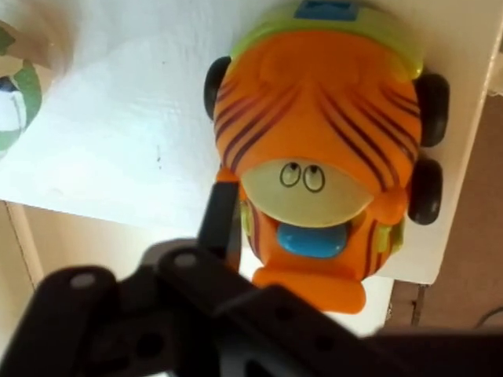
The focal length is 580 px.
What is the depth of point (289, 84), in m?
0.196
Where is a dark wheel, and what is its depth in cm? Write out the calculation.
Location: (428, 172)
Opposite edges: (424, 225), (426, 159)
Size in pixels = sqrt((426 - 424)**2 + (225 - 159)**2) = 66 px
True size ~ 2.8 cm
Depth = focal length * true size / size in pixels = 580 * 2.8 / 66 = 24.6 cm
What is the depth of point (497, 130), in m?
1.484
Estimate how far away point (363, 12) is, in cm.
21.5
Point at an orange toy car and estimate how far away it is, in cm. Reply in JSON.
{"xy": [326, 105], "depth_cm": 19.3}
